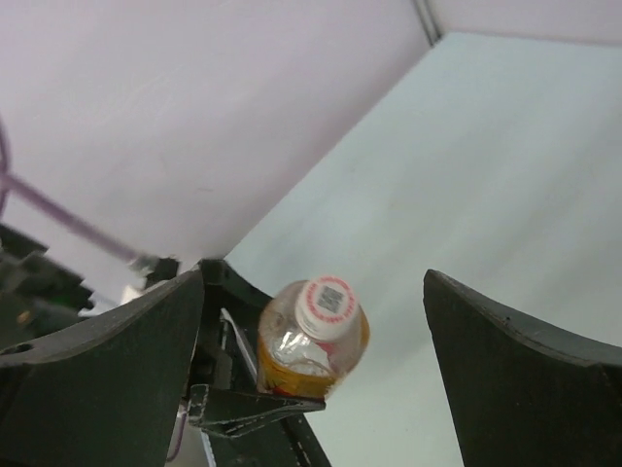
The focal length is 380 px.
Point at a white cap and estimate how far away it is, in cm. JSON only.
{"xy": [327, 304], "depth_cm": 19.3}
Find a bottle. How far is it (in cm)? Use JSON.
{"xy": [314, 326], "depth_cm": 19.7}
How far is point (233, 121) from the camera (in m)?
0.754
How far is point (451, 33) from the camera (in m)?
0.809
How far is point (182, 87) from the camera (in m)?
0.682
